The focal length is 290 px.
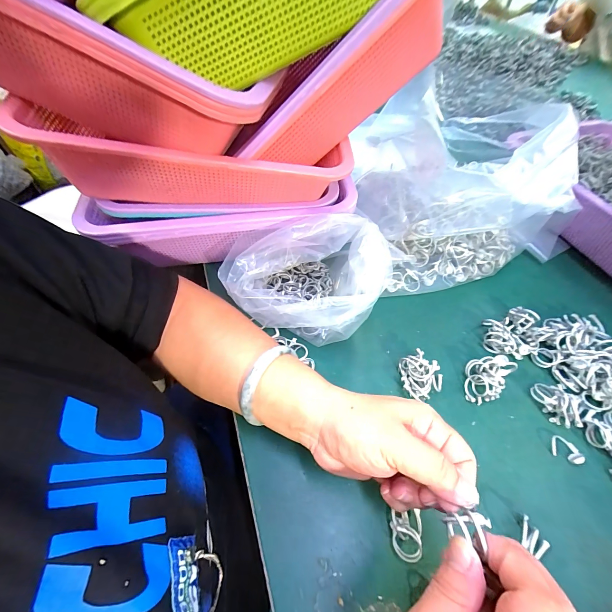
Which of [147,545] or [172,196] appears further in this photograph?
[172,196]

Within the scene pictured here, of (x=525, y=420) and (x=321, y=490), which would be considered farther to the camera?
(x=525, y=420)

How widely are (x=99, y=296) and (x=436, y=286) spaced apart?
35.3 centimetres

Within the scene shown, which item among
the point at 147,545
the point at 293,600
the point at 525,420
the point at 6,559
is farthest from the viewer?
the point at 525,420

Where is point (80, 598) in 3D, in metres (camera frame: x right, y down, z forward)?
(-0.094, 0.122, 0.122)

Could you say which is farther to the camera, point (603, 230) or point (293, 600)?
point (603, 230)

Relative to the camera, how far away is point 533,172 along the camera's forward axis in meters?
0.279

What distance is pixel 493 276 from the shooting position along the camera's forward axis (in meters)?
0.383

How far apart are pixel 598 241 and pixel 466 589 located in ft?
1.415

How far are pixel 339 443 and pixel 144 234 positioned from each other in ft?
0.870

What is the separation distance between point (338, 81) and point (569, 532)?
16.09 inches

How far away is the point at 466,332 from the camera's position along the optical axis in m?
0.341

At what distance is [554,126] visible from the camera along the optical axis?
29.9cm

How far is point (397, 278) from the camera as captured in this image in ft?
1.175

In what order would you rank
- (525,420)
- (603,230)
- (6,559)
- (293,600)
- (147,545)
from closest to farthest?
(6,559), (147,545), (293,600), (525,420), (603,230)

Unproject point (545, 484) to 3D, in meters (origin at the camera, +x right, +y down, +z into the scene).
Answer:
(0.205, 0.153, 0.251)

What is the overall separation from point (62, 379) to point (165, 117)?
0.203 metres

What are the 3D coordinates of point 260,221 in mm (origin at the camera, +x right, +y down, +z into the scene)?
(-48, -88, 308)

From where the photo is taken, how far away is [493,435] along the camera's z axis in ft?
0.902

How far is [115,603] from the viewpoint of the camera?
12.8 centimetres

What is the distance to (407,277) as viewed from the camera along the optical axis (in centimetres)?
36.8

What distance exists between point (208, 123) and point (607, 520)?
1.461ft

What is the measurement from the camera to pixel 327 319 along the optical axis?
0.289m
